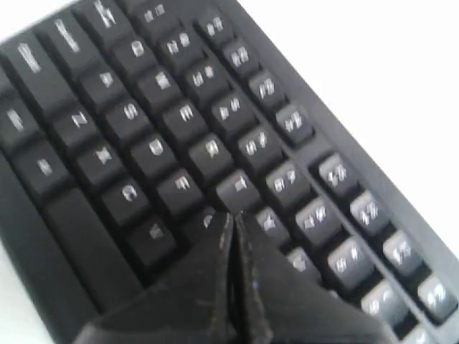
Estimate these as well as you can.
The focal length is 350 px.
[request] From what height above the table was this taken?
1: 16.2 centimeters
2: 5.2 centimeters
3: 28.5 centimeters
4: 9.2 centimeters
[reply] 1
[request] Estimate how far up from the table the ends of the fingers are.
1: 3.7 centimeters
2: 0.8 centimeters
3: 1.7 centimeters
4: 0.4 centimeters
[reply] 1
